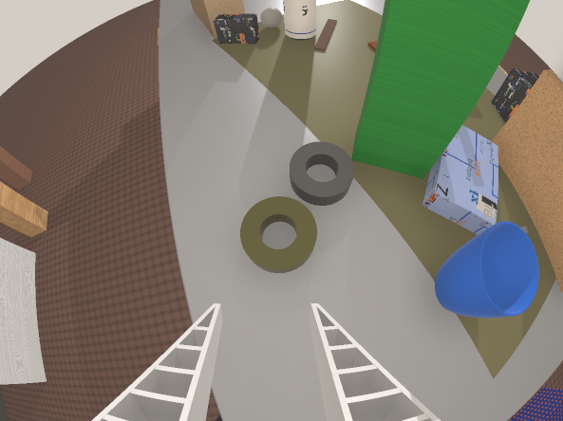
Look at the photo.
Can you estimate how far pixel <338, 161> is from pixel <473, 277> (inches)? 6.3 inches
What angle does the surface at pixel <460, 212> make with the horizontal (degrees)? 89°
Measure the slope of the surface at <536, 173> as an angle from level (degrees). 90°
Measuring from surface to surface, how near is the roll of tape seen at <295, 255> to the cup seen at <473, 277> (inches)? 4.6 inches
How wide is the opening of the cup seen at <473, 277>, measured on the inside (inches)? 2.6 inches
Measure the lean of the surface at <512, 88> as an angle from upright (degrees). 0°
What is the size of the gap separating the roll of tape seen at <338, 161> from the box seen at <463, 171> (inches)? 3.1 inches
